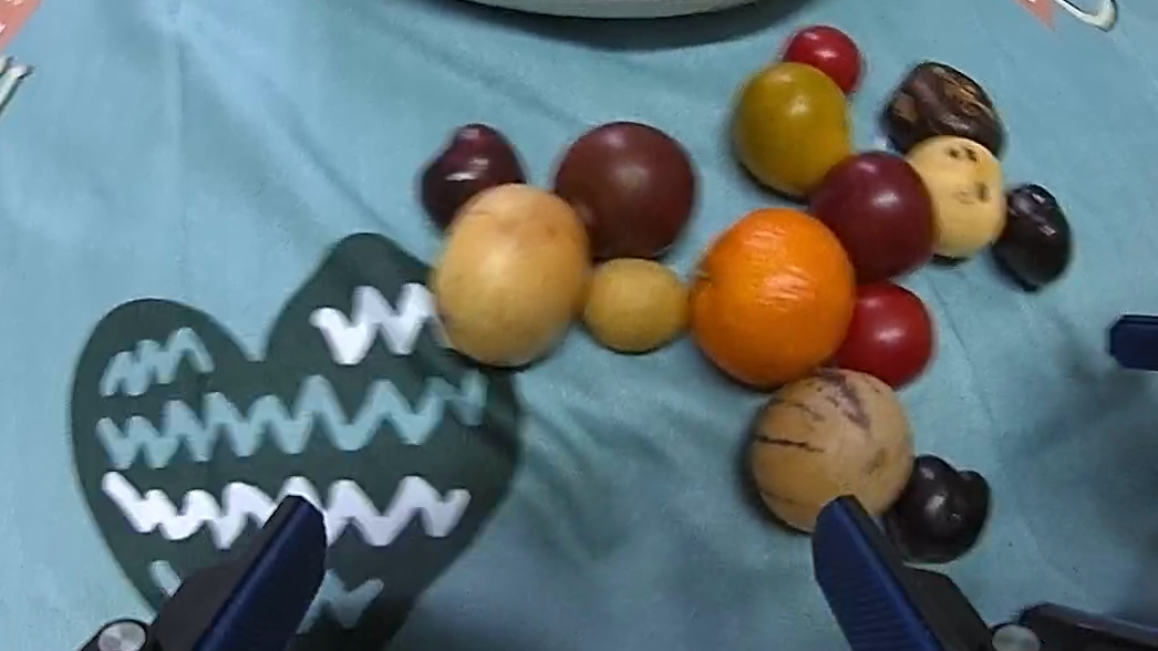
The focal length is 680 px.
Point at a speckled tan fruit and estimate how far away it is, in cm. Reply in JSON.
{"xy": [637, 305], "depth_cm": 17.4}
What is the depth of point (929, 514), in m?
0.154
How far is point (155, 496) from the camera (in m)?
0.163
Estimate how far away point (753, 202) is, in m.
0.208
